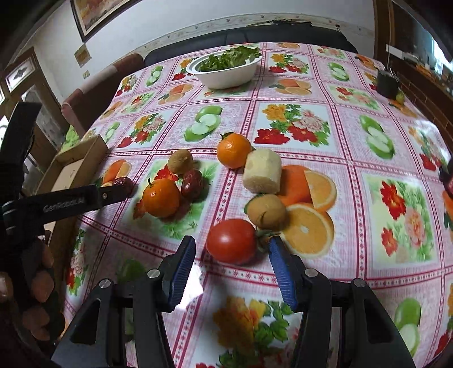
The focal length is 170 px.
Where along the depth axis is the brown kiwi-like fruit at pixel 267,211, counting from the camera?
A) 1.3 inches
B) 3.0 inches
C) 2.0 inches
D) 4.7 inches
D
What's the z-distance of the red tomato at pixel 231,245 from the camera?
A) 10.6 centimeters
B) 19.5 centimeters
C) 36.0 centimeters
A
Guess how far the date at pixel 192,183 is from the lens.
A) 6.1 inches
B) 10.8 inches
A
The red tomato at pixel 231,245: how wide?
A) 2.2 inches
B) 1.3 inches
B
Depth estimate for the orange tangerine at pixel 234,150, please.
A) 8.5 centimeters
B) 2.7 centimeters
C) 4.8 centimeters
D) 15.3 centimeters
D
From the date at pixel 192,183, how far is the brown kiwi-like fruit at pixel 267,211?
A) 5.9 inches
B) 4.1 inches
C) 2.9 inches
C
